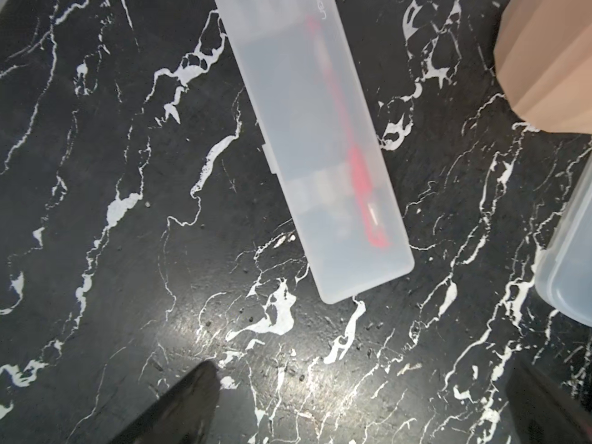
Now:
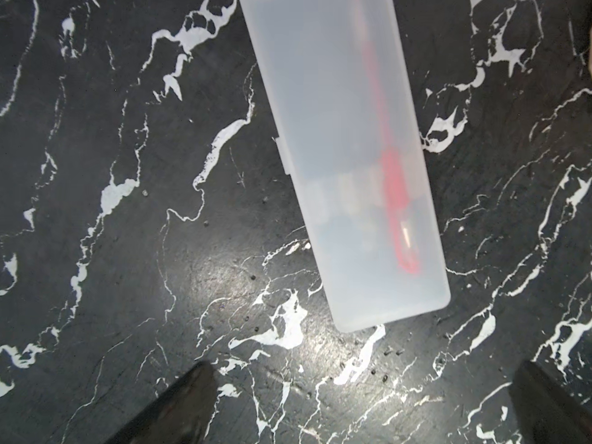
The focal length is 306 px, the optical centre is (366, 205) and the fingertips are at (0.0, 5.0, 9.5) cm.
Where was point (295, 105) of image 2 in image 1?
[278, 120]
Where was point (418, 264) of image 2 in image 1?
[385, 238]
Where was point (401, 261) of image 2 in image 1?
[371, 238]
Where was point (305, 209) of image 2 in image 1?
[290, 202]
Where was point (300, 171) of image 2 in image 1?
[284, 170]
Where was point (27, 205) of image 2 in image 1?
[37, 225]
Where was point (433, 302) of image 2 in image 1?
[401, 269]
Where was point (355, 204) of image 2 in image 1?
[330, 195]
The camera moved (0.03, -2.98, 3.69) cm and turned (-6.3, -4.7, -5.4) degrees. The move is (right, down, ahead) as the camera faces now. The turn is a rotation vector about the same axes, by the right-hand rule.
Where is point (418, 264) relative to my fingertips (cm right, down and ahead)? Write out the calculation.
Match in image 1: (385, 238)
Lens distortion: small
With the camera's turn undone = (385, 238) rotated by (6.3, 4.7, 5.4) degrees = (409, 207)
Shift in y = 207 - 264 = -57 px
Pixels from centre = 207 - 205 = 2 px
Depth = (focal length · move down - pixels from centre · move ahead) / shift = (306 · (-2.98) - 2 · 3.69) / (-57) = (-911.88 - 7.38) / (-57) = -919.26 / (-57) = 16.1 cm
Right of the camera ≈ 2.7 cm
Down from the camera ≈ 2.9 cm
From the fingertips = (right, down, depth) - fingertips = (2.7, 2.9, 16.1) - (0.0, 5.0, 9.5) = (2.7, -2.1, 6.6) cm
Between the fingers? no
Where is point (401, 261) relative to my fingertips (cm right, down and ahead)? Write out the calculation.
Match in image 1: (371, 238)
Lens distortion: small
With the camera's turn undone = (371, 238) rotated by (6.3, 4.7, 5.4) degrees = (395, 206)
Shift in y = 206 - 261 = -55 px
Pixels from centre = 206 - 205 = 1 px
Depth = (focal length · move down - pixels from centre · move ahead) / shift = (306 · (-2.98) - 1 · 3.69) / (-55) = (-911.88 - 3.69) / (-55) = -915.57 / (-55) = 16.6 cm
Right of the camera ≈ 1.9 cm
Down from the camera ≈ 2.9 cm
From the fingertips = (right, down, depth) - fingertips = (1.9, 2.9, 16.6) - (0.0, 5.0, 9.5) = (1.9, -2.1, 7.1) cm
Between the fingers? no
